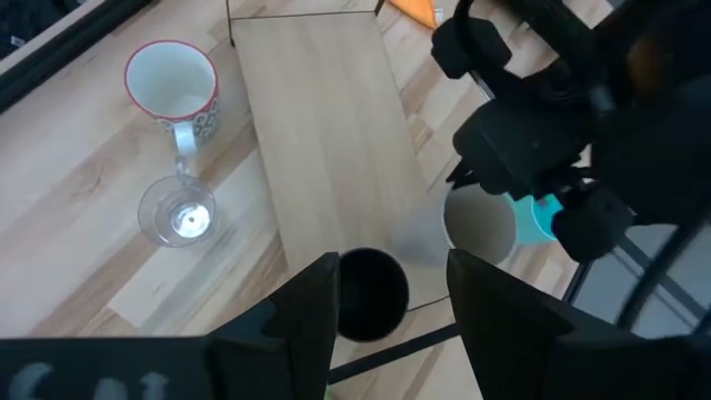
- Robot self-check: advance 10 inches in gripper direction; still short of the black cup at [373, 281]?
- No.
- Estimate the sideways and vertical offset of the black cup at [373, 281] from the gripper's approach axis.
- 0.1 inches right and 4.8 inches down.
